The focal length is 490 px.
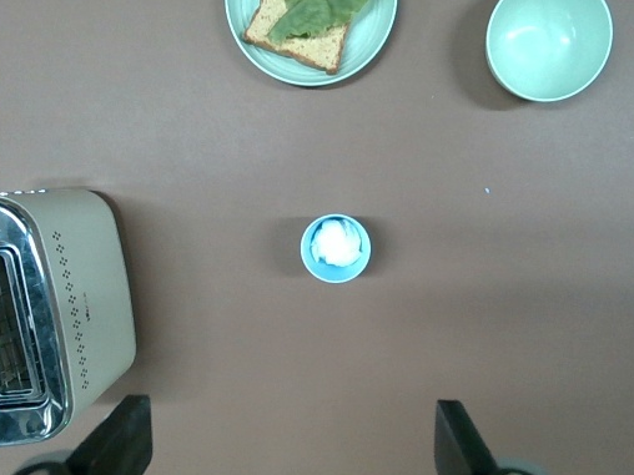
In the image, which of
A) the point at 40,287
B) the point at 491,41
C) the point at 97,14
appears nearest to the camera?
the point at 40,287

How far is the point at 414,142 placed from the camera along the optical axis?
1.948 ft

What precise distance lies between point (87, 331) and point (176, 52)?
342mm

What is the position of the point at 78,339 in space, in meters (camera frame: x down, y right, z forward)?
(0.106, -0.248, 0.501)

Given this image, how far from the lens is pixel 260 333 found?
2.089 feet

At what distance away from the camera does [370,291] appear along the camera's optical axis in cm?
62.2

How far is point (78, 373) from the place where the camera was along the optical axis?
1.641 feet

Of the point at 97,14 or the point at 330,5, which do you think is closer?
the point at 330,5

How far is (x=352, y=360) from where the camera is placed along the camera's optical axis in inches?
25.00

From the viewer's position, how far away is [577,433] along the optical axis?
63.2 cm

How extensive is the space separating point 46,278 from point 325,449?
413mm

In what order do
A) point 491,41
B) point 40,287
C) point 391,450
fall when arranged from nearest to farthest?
point 40,287, point 491,41, point 391,450

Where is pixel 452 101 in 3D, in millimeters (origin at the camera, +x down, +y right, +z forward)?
(-165, 164, 584)

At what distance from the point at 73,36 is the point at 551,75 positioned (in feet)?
1.894

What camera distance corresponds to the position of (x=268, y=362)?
0.641 meters

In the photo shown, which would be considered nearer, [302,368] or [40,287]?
[40,287]

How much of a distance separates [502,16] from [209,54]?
345 millimetres

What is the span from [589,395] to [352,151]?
44.6 cm

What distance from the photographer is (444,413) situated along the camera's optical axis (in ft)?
0.458

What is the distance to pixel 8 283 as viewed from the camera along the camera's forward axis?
475mm

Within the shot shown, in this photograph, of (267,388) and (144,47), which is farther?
(267,388)

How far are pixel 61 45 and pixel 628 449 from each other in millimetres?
898

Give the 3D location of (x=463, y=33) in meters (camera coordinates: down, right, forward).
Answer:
(-0.244, 0.175, 0.573)
